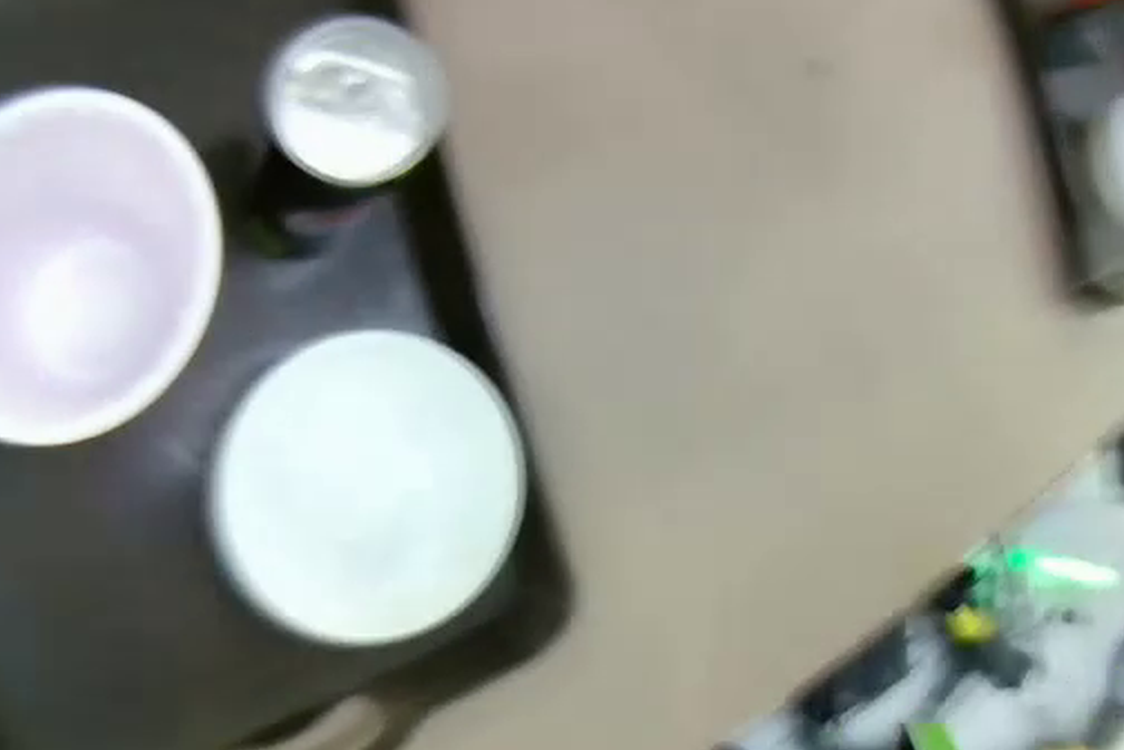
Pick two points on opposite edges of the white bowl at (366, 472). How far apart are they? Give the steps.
True size ≈ 13.3 cm
Edge pixels: (252, 603), (481, 374)
Apparent size = √((481 − 252)² + (603 − 374)²) = 324 px
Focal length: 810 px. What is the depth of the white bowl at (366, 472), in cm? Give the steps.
Depth = focal length × true size ÷ apparent size = 810 × 13.3 ÷ 324 = 33.2 cm
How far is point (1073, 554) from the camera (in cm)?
85.7
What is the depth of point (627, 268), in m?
0.40
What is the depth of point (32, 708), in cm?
25.7
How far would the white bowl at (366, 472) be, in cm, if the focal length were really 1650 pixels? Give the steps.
Depth = focal length × true size ÷ apparent size = 1650 × 13.3 ÷ 324 = 67.7 cm
